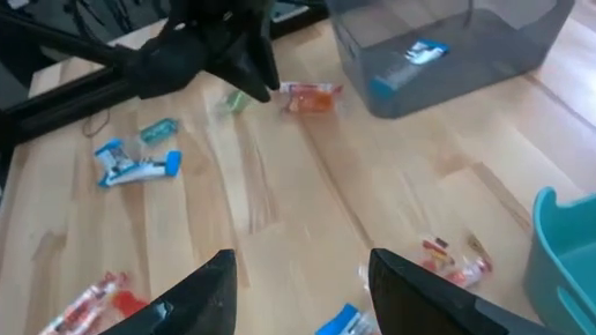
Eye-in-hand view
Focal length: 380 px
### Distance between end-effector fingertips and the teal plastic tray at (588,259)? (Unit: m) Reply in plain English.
Straight-line range from the fingertips to the teal plastic tray at (588,259): 0.238 m.

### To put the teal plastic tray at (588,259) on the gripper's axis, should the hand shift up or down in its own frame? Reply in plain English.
In gripper coordinates, pointing straight at the teal plastic tray at (588,259) requires the gripper to move down.

